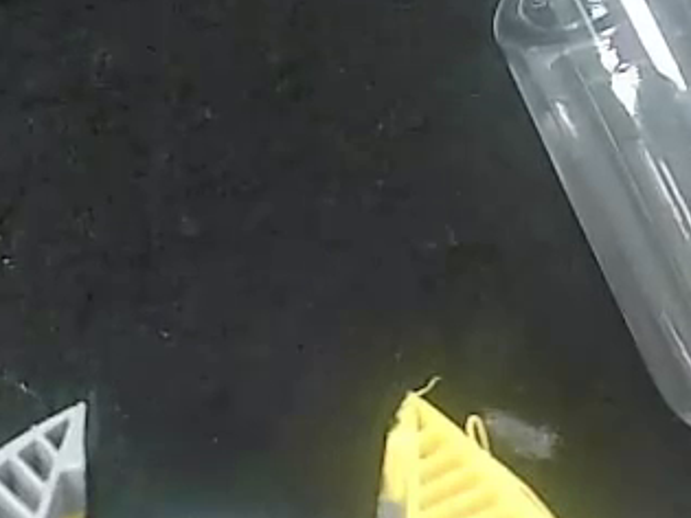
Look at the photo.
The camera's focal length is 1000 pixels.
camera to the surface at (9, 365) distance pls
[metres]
0.164 metres, roughly.
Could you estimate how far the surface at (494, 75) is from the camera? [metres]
Looks like 0.216 metres.
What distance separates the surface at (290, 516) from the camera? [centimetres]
Roughly 16.6 centimetres from the viewpoint.
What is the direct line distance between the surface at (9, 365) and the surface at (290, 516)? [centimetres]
5.4 centimetres
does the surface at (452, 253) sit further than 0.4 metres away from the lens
no
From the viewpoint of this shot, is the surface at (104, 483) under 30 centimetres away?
yes
